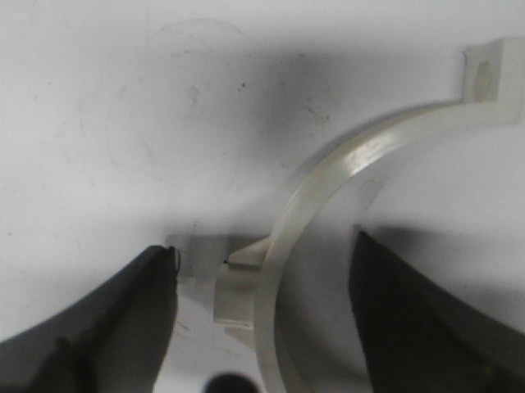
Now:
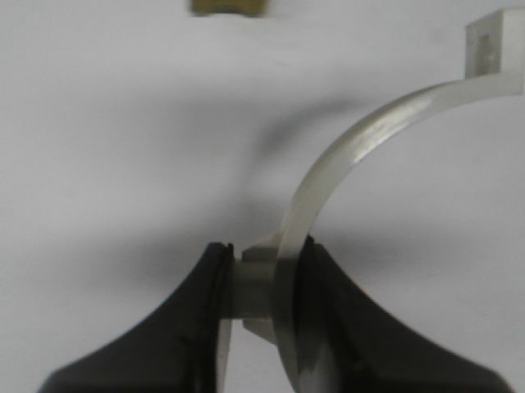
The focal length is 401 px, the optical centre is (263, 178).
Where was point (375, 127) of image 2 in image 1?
moved
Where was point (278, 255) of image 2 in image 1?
moved
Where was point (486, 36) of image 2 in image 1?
moved
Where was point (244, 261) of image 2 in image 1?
on the gripper
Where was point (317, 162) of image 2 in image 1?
moved
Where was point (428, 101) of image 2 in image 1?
moved
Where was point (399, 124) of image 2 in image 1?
moved
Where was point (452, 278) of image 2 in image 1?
out of view
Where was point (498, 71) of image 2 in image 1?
moved
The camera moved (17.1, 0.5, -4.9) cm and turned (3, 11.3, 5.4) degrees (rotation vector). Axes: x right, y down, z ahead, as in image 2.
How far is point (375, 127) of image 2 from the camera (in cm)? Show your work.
Match in image 1: it moved, so can't triangulate
Estimated depth ≈ 10.8 cm
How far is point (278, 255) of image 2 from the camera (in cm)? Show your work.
Match in image 1: it moved, so can't triangulate
Estimated depth ≈ 11.4 cm
